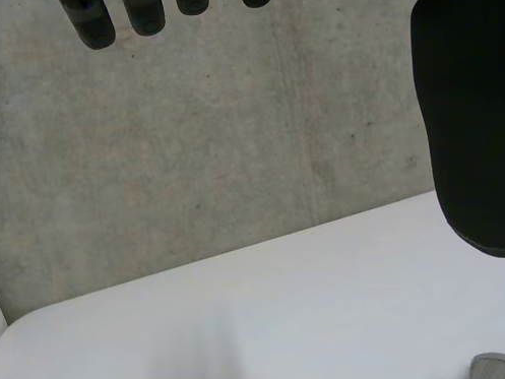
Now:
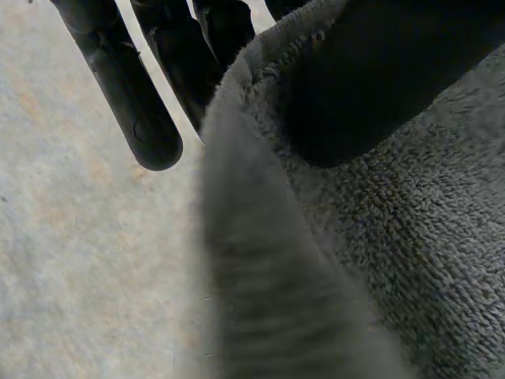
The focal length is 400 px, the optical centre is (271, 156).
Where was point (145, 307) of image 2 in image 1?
[103, 163]
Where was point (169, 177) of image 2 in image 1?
[152, 49]
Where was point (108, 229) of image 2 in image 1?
[82, 81]
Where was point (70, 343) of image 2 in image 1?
[27, 175]
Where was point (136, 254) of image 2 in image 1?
[105, 113]
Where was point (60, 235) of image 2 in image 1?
[33, 73]
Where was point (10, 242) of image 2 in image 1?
out of view
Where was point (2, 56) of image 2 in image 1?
out of view
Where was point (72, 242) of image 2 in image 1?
[44, 84]
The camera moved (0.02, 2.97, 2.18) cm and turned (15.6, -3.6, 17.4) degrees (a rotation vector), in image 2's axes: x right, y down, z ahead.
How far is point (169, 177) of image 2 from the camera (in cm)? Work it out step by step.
In image 1: (152, 49)
Lens distortion: small
Without the rotation = (152, 49) rotated by (-15.6, 3.6, -17.4) degrees = (172, 194)
Shift in y = 194 - 177 = 17 px
Pixels from centre = 194 - 156 = 38 px
Depth = (focal length · move down - pixels from centre · move ahead) / shift = (400 · 2.97 - 38 · 2.18) / 17 = (1188 - 82.84) / 17 = 1105.16 / 17 = 65.0 cm
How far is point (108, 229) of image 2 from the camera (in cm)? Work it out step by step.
In image 1: (82, 81)
Lens distortion: small
Without the rotation = (82, 81) rotated by (-15.6, 3.6, -17.4) degrees = (114, 245)
Shift in y = 245 - 229 = 16 px
Pixels from centre = 245 - 156 = 89 px
Depth = (focal length · move down - pixels from centre · move ahead) / shift = (400 · 2.97 - 89 · 2.18) / 16 = (1188 - 194.02) / 16 = 993.98 / 16 = 62.1 cm
